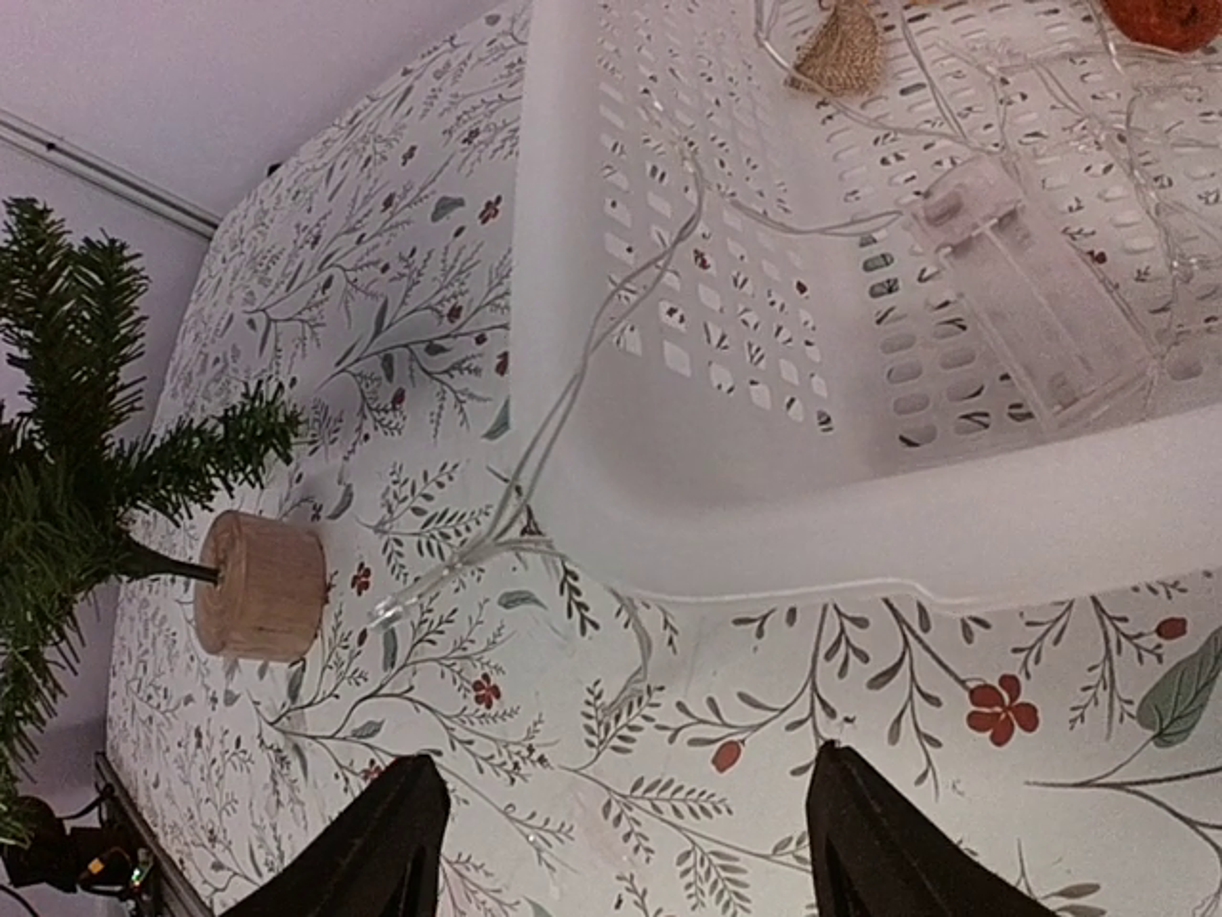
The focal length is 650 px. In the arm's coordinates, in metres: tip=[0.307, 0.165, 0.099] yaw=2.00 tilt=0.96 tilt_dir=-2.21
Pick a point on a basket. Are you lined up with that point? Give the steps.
Basket: at (804, 425)
Where the gripper would land if it went straight down: (812, 736)
Offset right in the image ≈ 0.017 m
Offset up in the image ≈ 0.078 m
Image right, in the arm's axes = (cos(yaw), sin(yaw)) = (cos(2.00), sin(2.00)) = (-0.416, 0.909)
Image up, in the arm's axes = (-sin(yaw), cos(yaw)) = (-0.909, -0.416)
Move = offset right × image right + offset up × image up = 0.017 × (-0.416, 0.909) + 0.078 × (-0.909, -0.416) = (-0.078, -0.017) m
New position = tip + move = (0.307, 0.165) + (-0.078, -0.017) = (0.229, 0.148) m
Length of the move = √((-0.078)² + (-0.017)²) = 0.080 m
Lined up (within 0.02 m)? 0.080 ≥ 0.02, so no
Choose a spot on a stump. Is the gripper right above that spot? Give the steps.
Stump: at (260, 612)
Where the gripper would land if it went straight down: (812, 736)
Offset right in the image ≈ -0.258 m
Offset up in the image ≈ 0.049 m
Image right, in the arm's axes = (cos(yaw), sin(yaw)) = (cos(2.00), sin(2.00)) = (-0.416, 0.909)
Image up, in the arm's axes = (-sin(yaw), cos(yaw)) = (-0.909, -0.416)
Move = offset right × image right + offset up × image up = -0.258 × (-0.416, 0.909) + 0.049 × (-0.909, -0.416) = (0.063, -0.255) m
New position = tip + move = (0.307, 0.165) + (0.063, -0.255) = (0.370, -0.090) m
Length of the move = √(0.063² + (-0.255)²) = 0.263 m
Lined up (within 0.02 m)? 0.263 ≥ 0.02, so no
